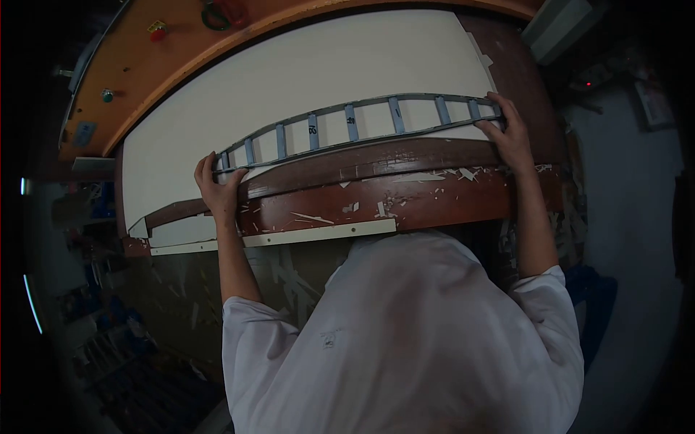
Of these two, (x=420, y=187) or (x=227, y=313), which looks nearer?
(x=227, y=313)

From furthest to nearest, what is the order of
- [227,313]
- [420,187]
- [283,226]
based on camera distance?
[283,226]
[420,187]
[227,313]

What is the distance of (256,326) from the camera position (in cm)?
31.7

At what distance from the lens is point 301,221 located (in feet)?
1.44

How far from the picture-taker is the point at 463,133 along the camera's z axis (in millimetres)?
322

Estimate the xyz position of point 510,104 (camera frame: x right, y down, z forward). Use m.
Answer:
(0.270, -0.210, 0.264)

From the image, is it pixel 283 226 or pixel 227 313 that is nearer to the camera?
pixel 227 313

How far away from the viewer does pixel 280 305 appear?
158.8 cm

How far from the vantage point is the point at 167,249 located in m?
0.52

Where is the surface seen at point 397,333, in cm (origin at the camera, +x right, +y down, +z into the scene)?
(4.5, 10.4, 19.7)

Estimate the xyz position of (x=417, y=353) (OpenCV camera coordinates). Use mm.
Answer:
(59, 114, 171)

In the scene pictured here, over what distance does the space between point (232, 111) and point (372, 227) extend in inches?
36.70

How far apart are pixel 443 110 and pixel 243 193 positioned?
427 millimetres

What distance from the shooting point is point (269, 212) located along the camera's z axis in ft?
1.47

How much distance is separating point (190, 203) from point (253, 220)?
0.21m

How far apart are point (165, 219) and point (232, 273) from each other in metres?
0.37

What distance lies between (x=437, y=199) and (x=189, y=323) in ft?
9.66

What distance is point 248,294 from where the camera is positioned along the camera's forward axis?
1.197ft

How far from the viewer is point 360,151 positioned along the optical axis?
1.227 feet

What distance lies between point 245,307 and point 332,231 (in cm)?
20.8

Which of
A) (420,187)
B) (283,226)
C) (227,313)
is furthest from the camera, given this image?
(283,226)

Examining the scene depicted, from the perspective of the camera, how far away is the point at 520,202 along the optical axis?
0.31m
